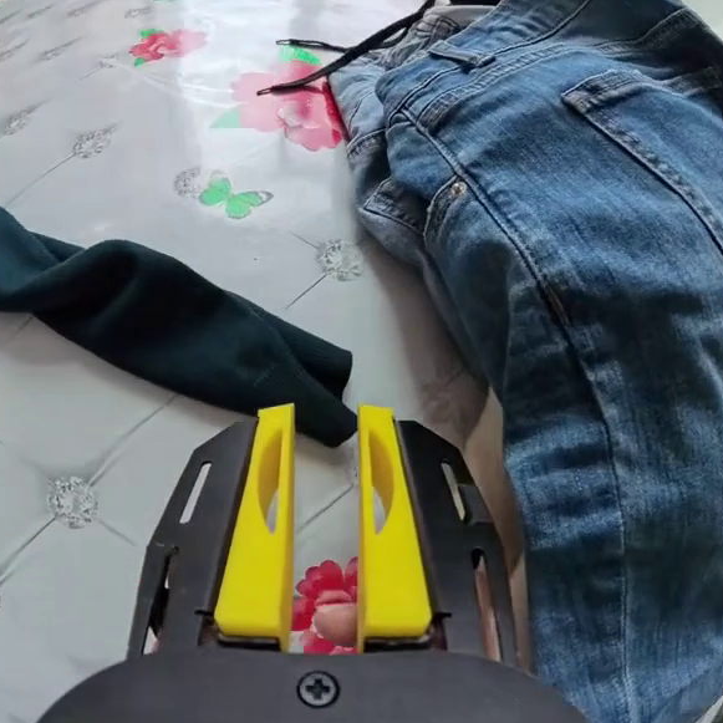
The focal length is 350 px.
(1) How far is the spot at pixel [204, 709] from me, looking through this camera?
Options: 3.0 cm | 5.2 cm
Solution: 3.0 cm
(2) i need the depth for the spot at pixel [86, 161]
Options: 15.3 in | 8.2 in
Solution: 8.2 in
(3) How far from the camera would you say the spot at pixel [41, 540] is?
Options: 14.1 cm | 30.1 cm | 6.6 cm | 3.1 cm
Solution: 14.1 cm
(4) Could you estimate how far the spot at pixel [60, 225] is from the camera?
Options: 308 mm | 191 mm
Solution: 191 mm
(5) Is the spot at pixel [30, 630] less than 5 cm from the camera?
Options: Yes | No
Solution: No
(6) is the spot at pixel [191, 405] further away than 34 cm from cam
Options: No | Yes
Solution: No
